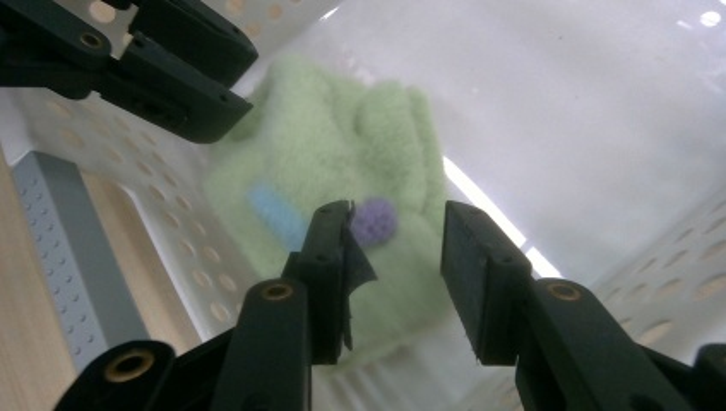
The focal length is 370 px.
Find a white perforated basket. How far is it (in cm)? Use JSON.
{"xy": [572, 88], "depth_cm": 16.5}
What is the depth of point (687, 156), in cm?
14.6
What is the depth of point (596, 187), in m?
0.15
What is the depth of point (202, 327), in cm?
17.0
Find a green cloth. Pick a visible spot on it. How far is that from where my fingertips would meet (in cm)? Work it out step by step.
Where the fingertips would meet: pixel (391, 227), depth ≈ 11.2 cm
Green cloth: pixel (334, 141), depth ≈ 12.0 cm
Forward = object depth - fingertip depth = 12.0 - 11.2 = 0.8 cm
Right of the fingertips ≈ -1.8 cm
Down from the fingertips ≈ -2.7 cm
Distance = √(forward² + right² + down²) = √(0.8² + (-1.8)² + (-2.7)²) = 3.3 cm
